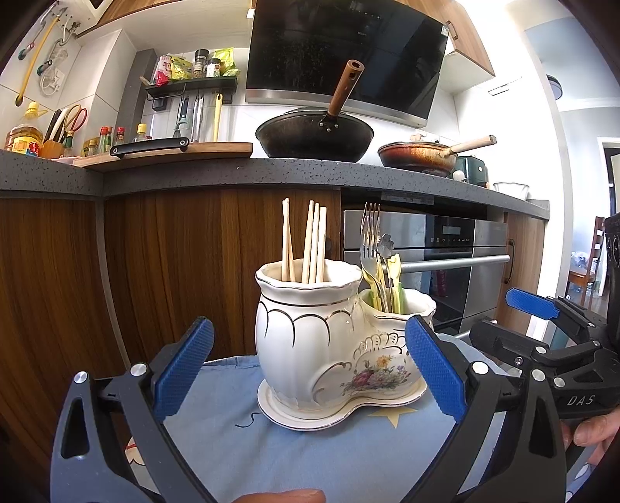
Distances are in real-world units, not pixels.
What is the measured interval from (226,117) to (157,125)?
0.321 m

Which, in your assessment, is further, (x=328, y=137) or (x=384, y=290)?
(x=328, y=137)

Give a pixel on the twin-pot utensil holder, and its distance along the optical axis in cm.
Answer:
(329, 348), 15.8 cm

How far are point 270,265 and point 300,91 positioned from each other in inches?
36.55

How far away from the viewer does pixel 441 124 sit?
1.084m

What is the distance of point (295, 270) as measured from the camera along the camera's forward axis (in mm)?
222

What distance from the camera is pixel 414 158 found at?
711 mm

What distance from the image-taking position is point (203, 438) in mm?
152

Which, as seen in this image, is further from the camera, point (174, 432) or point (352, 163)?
point (352, 163)

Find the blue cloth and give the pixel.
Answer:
(240, 457)

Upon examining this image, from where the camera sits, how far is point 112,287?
0.353m

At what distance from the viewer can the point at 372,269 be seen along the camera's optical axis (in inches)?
9.72

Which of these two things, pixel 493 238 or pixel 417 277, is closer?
pixel 417 277

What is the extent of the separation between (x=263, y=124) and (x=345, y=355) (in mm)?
623

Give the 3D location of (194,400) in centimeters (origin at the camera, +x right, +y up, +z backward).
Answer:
(-11.9, -15.5, -19.6)

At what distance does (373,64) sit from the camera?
765 millimetres

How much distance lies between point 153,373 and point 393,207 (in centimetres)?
52.9

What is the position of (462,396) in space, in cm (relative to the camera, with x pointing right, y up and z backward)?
(5.1, -4.6, -5.5)

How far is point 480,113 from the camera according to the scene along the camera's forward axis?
0.915 m
